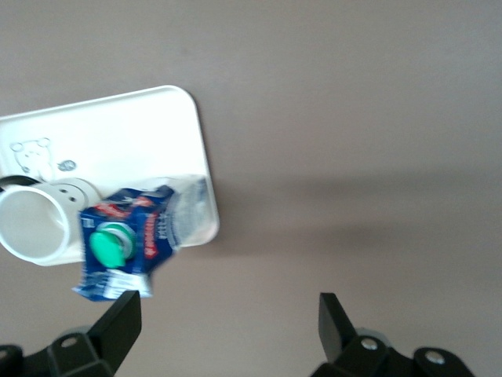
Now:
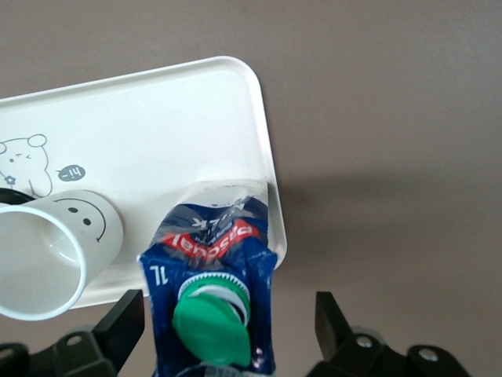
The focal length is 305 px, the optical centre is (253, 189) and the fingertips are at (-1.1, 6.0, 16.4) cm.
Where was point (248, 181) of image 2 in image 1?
[183, 175]
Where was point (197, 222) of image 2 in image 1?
[126, 199]
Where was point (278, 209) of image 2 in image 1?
[209, 196]
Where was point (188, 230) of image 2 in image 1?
[116, 202]
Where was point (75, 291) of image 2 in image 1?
[60, 244]
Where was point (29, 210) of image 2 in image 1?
[35, 190]
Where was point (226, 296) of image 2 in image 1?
[115, 233]
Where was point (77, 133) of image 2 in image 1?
[70, 138]
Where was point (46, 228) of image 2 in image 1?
[48, 203]
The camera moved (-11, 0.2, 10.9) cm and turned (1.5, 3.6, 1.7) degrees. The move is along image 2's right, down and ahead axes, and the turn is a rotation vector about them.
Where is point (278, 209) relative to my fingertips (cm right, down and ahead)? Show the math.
In image 1: (209, 196)
Lens distortion: small
With the camera's turn undone = (209, 196) rotated by (-1.5, -3.6, -1.7) degrees = (190, 206)
Parallax in x = 190 − 278 = -88 px
Pixels from centre = 190 − 253 = -63 px
Depth = (focal length × move right − pixels from centre × move ahead) ÷ parallax = (305 × (-11) − (-63) × 10.9) ÷ (-88) = (-3355 − (-686.7)) ÷ (-88) = -2668.3 ÷ (-88) = 30.3 cm
Right of the camera = (x − centre x) × depth ÷ focal length = (278 − 253) × 30.3 ÷ 305 = 2.5 cm
Down from the camera = (y − centre y) × depth ÷ focal length = (209 − 189) × 30.3 ÷ 305 = 2.0 cm
Offset = (right, down, depth) − fingertips = (2.5, 2.0, 30.3) − (-1.1, 6.0, 16.4) = (3.6, -4.0, 13.9) cm
If I closed now, would that point be between the fingertips? no
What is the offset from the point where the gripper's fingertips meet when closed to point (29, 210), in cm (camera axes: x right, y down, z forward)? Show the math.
In image 1: (35, 190)
Lens distortion: small, but the shift is too small to rely on once the turn is undone
Depth by eye ≈ 23.1 cm
Right of the camera ≈ -17.2 cm
Down from the camera ≈ 1.6 cm
Offset = (right, down, depth) − fingertips = (-17.2, 1.6, 23.1) − (-1.1, 6.0, 16.4) = (-16.1, -4.4, 6.7) cm
If I closed now, would that point be between the fingertips? no
